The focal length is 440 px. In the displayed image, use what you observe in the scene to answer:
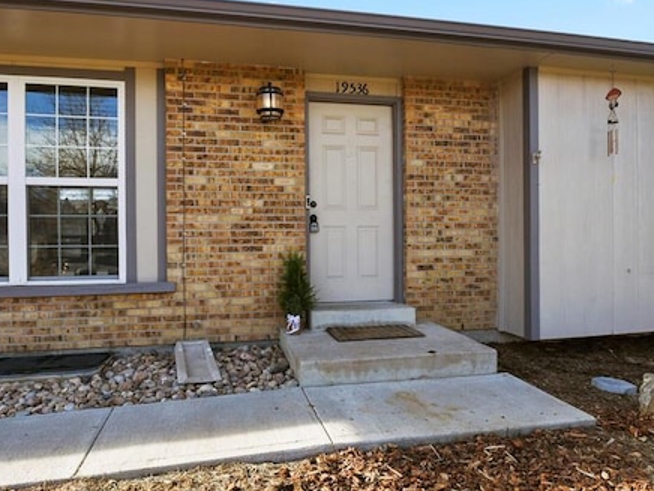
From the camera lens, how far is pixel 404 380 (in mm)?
3261

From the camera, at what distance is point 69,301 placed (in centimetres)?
389

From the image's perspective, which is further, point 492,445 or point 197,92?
point 197,92

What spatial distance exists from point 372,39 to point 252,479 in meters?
3.26

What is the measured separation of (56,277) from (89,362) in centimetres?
93

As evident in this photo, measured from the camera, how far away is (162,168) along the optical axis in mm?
4037

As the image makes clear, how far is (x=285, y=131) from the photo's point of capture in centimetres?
422

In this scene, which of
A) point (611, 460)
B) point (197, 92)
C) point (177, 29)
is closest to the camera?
point (611, 460)

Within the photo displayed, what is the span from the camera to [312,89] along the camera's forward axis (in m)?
4.33

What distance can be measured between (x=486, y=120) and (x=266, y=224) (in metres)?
2.57

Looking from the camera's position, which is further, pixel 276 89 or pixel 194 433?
pixel 276 89

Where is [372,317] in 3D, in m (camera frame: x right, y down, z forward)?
(0.42, 0.67, 4.16)

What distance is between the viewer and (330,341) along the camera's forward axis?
3.64m

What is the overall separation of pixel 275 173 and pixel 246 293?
3.86 ft

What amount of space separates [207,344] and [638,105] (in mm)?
4896

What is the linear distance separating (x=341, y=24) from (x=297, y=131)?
3.65 ft

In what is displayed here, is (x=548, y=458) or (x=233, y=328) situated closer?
(x=548, y=458)

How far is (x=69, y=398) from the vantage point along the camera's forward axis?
3.04m

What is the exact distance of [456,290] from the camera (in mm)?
4629

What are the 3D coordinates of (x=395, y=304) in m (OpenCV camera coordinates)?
(0.67, 0.57, 4.40)

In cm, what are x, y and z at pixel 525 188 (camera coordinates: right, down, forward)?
(192, -56, 430)

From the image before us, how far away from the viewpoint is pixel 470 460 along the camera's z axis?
222 cm

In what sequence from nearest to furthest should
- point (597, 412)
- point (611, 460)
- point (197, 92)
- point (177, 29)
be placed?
point (611, 460) < point (597, 412) < point (177, 29) < point (197, 92)
